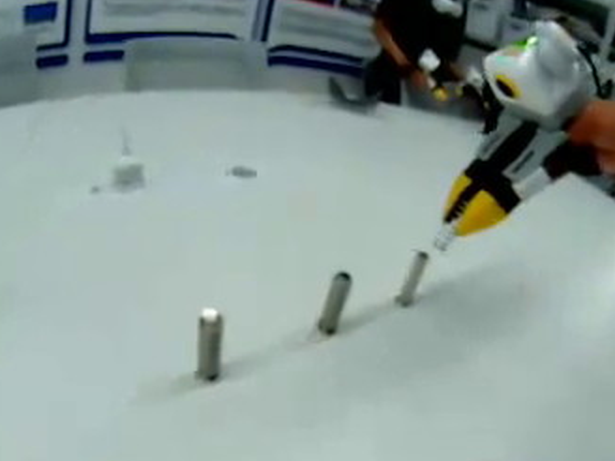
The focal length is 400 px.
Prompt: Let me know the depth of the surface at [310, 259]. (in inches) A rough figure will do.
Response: 16

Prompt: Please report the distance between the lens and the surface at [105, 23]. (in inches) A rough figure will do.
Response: 64

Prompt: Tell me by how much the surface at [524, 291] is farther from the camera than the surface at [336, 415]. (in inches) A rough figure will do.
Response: 8

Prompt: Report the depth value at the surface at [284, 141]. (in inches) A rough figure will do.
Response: 29

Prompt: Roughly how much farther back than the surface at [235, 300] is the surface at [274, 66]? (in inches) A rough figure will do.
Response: 78

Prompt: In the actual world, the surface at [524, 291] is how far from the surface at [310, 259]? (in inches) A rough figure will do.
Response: 11

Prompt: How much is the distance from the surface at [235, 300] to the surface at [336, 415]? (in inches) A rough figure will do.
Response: 5

